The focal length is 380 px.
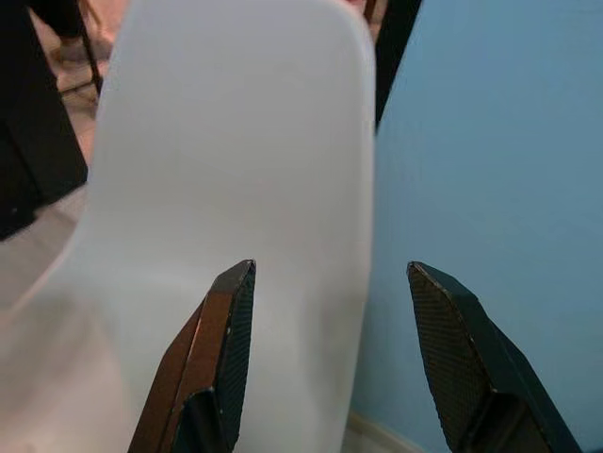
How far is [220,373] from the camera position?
0.237ft

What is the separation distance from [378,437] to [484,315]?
819 millimetres

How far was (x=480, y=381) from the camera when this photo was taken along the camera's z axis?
71 mm

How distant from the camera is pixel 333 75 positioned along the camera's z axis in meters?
0.323

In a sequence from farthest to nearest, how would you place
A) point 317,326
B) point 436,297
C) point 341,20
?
point 317,326 > point 341,20 > point 436,297

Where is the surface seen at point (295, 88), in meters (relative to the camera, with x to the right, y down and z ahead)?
(-0.006, -0.118, 0.337)

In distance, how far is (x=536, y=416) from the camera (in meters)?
0.064

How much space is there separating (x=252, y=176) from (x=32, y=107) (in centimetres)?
81.2

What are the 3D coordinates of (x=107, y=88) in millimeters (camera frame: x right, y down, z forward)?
(-196, -135, 384)

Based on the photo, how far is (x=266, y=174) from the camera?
1.270 feet

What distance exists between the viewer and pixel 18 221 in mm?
1001

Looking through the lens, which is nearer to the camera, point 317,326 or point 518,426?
point 518,426

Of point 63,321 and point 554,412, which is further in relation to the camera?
point 63,321

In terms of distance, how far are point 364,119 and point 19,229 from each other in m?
1.051

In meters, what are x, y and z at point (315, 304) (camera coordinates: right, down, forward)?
(0.014, 0.088, 0.412)

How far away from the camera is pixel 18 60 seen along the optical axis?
0.845 m

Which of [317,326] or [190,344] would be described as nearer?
[190,344]

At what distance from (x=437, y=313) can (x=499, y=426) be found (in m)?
0.027

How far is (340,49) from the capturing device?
1.026 feet

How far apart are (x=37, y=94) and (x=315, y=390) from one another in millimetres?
947

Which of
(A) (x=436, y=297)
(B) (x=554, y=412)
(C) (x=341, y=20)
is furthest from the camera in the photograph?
(C) (x=341, y=20)

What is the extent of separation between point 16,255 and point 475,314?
1158 mm

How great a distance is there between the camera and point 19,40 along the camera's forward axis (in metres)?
0.838
